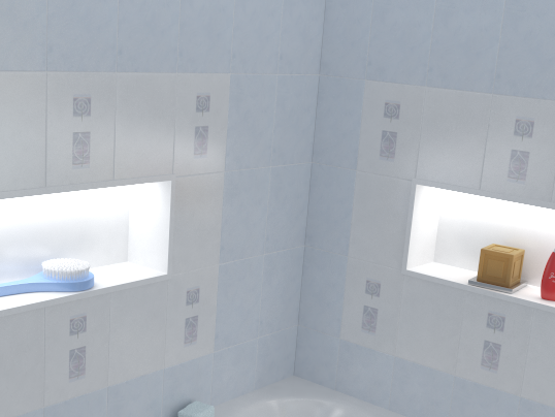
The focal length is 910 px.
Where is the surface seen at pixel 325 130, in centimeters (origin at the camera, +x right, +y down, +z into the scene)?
(18, -29, 352)

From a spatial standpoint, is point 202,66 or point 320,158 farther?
point 320,158

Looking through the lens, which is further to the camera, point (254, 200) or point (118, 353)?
point (254, 200)

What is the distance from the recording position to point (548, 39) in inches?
116

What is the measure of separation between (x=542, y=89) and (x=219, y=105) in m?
1.05

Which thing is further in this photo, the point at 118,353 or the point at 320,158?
the point at 320,158

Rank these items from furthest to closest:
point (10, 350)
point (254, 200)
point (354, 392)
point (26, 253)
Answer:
point (354, 392) > point (254, 200) > point (26, 253) > point (10, 350)

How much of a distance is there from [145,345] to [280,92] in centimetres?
103

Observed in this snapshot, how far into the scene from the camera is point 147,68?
2829 mm

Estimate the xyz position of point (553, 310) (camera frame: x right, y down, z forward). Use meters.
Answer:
(0.91, 0.34, 3.01)

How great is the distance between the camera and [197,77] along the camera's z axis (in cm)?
301

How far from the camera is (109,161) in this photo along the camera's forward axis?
2.77 m

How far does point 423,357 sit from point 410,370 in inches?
3.2

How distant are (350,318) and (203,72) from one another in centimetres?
114

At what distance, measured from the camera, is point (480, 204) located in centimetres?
336

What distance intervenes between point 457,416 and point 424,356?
0.24 meters

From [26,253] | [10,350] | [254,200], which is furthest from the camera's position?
[254,200]

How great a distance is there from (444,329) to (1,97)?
1734 millimetres

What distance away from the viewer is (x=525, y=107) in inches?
119

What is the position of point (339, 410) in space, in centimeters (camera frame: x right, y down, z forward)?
(24, 78, 349)

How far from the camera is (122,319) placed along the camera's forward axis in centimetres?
293

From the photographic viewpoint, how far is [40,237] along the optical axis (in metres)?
2.86

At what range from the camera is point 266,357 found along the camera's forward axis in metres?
3.58
